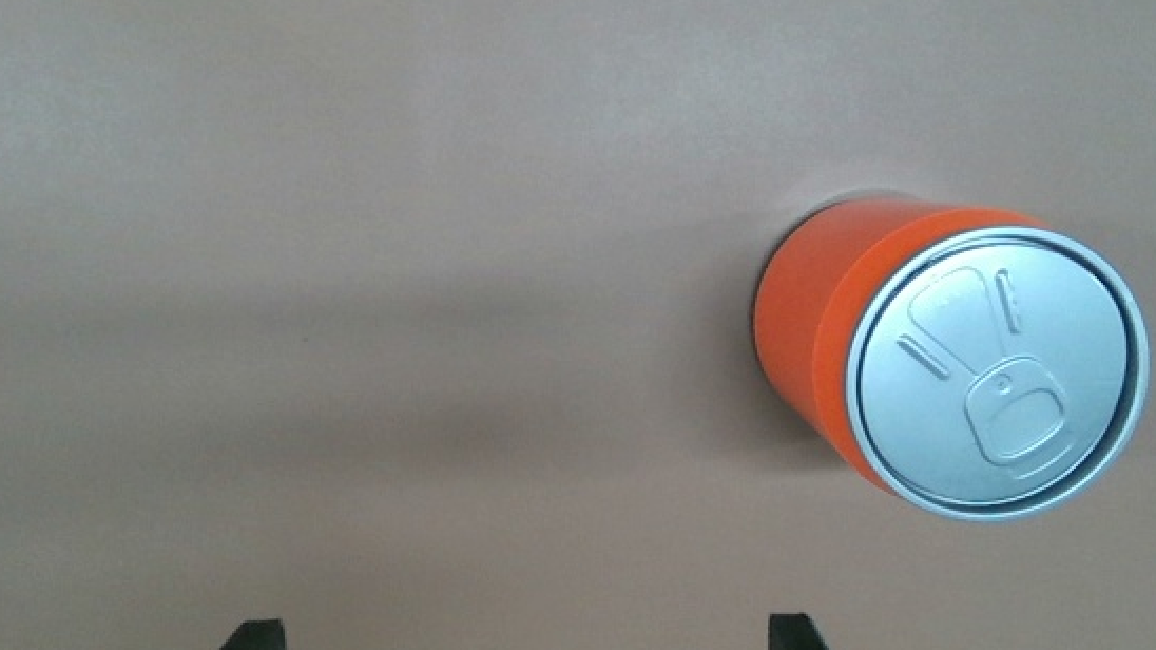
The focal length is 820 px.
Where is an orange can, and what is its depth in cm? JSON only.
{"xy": [965, 349], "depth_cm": 43.5}
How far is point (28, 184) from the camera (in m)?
0.620
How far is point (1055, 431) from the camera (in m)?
0.444
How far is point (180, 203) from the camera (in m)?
0.622
